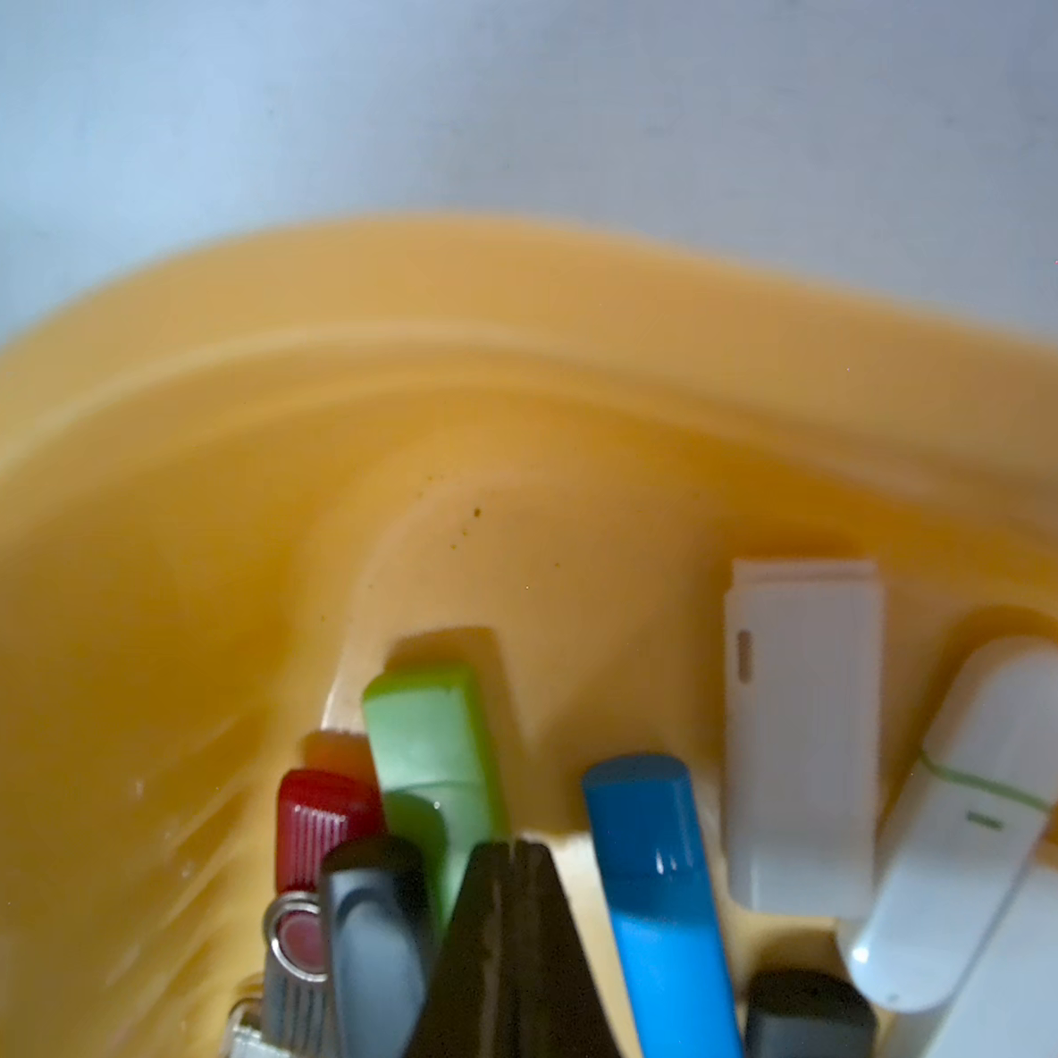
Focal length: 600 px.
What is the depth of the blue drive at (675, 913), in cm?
9.1
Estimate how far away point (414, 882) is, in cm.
9.8
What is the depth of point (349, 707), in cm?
10.7
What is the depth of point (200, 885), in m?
0.11
